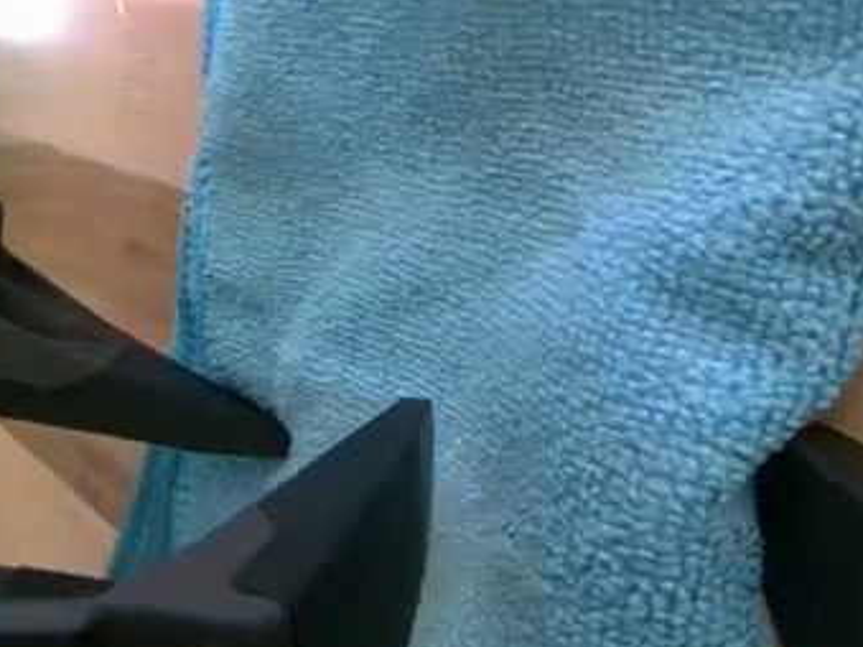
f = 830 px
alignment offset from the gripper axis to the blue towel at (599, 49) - right 0.001 m, up 0.047 m
